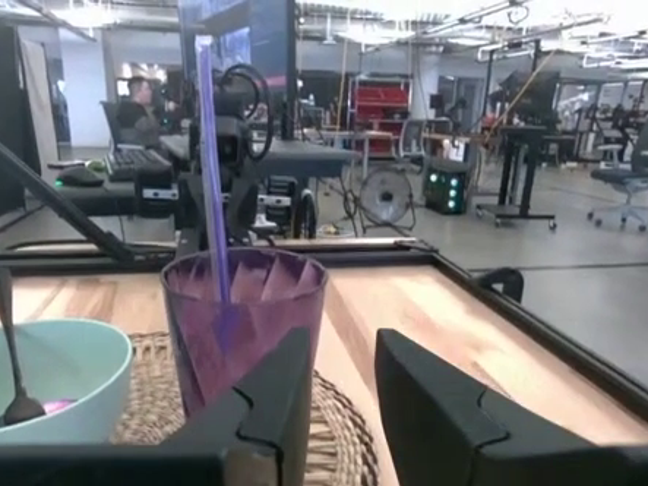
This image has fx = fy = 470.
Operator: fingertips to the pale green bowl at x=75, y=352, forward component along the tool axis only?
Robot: That'd be 23.8 centimetres.
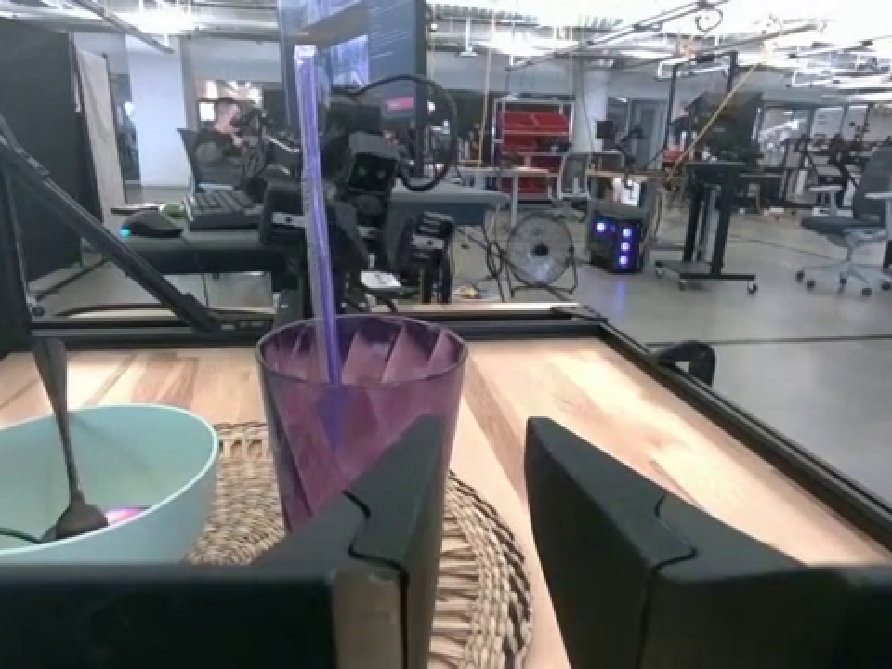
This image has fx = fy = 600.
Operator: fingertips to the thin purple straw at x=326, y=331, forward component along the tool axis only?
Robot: That'd be 15.0 centimetres.
